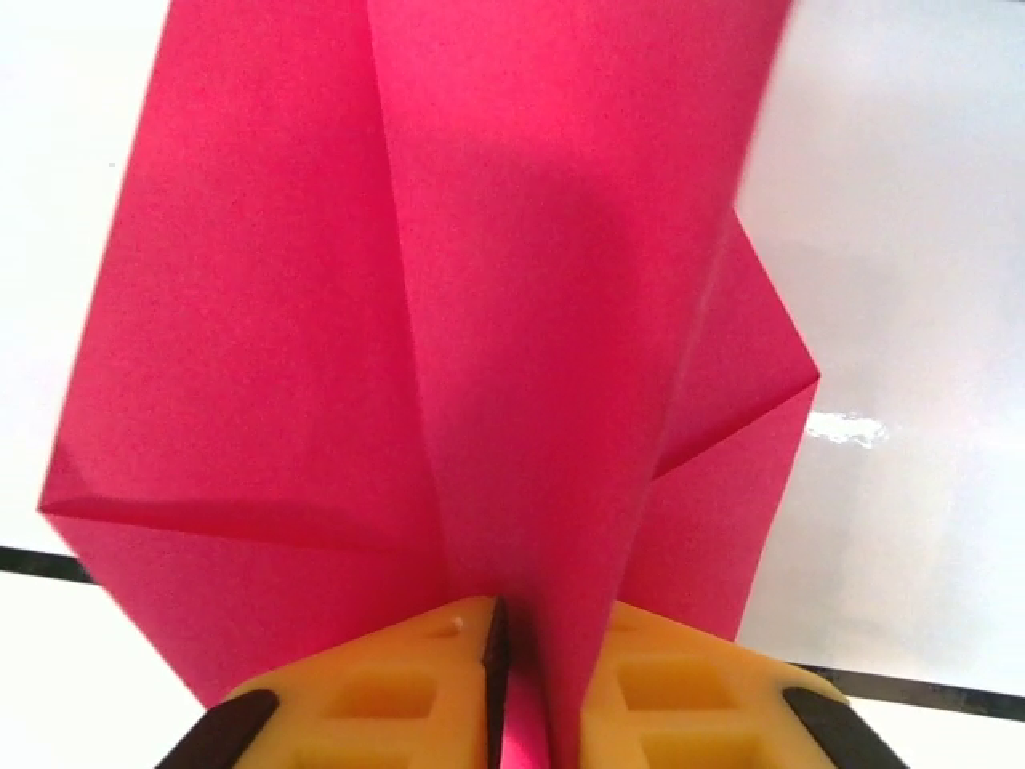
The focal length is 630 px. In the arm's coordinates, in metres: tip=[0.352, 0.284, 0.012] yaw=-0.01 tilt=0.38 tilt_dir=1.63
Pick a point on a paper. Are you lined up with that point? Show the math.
Paper: pixel (439, 332)
Spot straight below the gripper: (526, 624)
Error right in the image ≈ -0.011 m
Error up in the image ≈ 0.043 m
Image right, in the arm's axes = (cos(yaw), sin(yaw)) = (cos(-0.01), sin(-0.01)) = (1.000, -0.010)
Image up, in the arm's axes = (-sin(yaw), cos(yaw)) = (0.010, 1.000)
Move = error right × image right + error up × image up = -0.011 × (1.000, -0.010) + 0.043 × (0.010, 1.000) = (-0.011, 0.043) m
Goal = tip + move = (0.352, 0.284) + (-0.011, 0.043) = (0.341, 0.327) m
Length of the move = √((-0.011)² + 0.043²) = 0.044 m
Lined up (within 0.02 m)? 0.044 ≥ 0.02, so no
